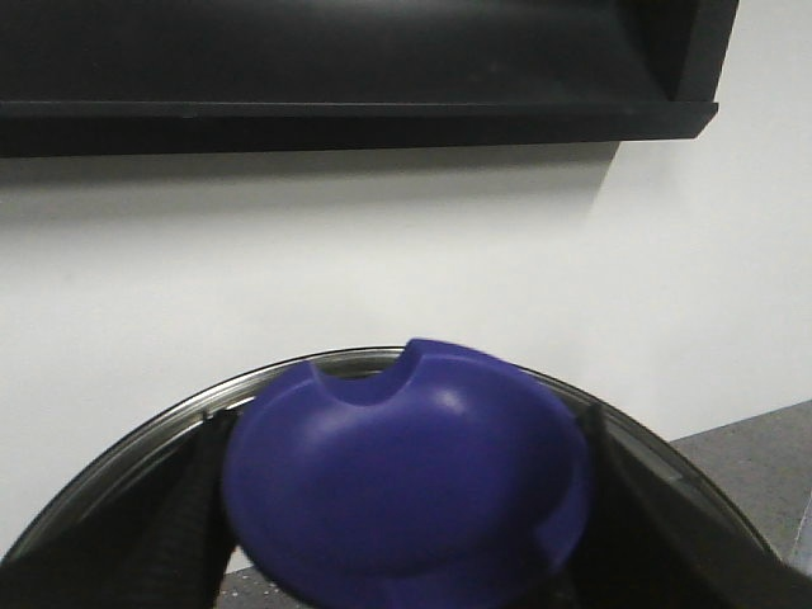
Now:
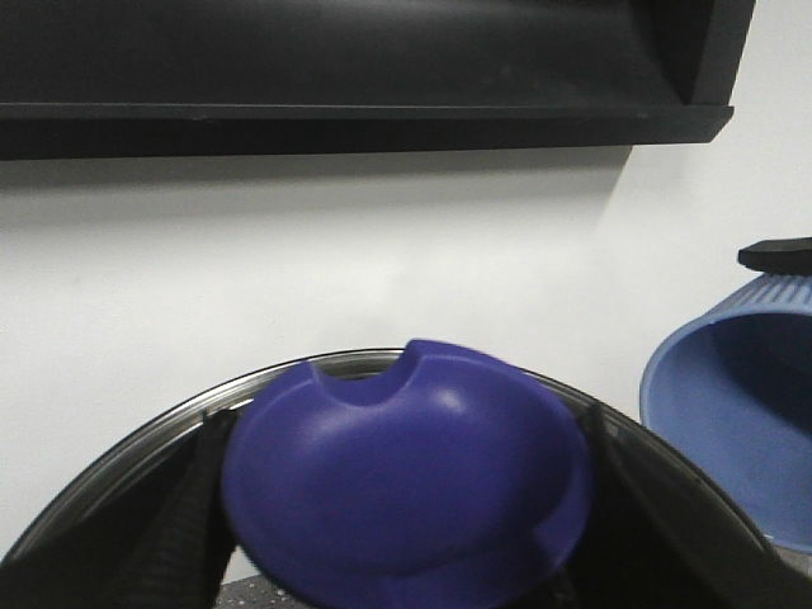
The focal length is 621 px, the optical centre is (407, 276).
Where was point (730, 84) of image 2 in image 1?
[714, 81]
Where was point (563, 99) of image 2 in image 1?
[551, 96]
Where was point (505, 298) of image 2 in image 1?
[495, 294]
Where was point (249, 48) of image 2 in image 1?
[239, 46]
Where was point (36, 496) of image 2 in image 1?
[29, 495]
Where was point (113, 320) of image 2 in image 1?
[105, 318]
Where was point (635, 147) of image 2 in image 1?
[621, 143]
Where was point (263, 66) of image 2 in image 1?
[253, 64]
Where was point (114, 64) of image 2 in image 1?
[105, 62]
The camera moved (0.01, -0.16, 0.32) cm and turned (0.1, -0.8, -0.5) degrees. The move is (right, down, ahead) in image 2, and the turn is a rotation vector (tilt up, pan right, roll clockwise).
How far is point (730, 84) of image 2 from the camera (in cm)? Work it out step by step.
In image 1: (714, 81)
Lens distortion: small
Without the rotation = (714, 81) rotated by (-0.1, 0.8, 0.5) degrees = (726, 84)
Parallax in x = 726 − 730 = -4 px, too small to triangulate
Estimated depth ≈ 39.7 cm
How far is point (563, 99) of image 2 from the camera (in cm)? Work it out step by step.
In image 1: (551, 96)
Lens distortion: small
Without the rotation = (551, 96) rotated by (-0.1, 0.8, 0.5) degrees = (562, 98)
Parallax in x = 562 − 563 = -1 px, too small to triangulate
Estimated depth ≈ 37.4 cm
